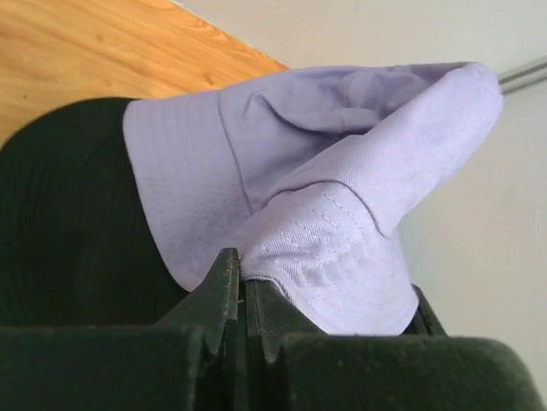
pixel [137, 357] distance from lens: 33mm
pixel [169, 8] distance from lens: 519mm
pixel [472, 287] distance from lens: 736mm
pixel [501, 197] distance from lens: 731mm
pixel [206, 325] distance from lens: 82mm
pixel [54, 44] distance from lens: 396mm
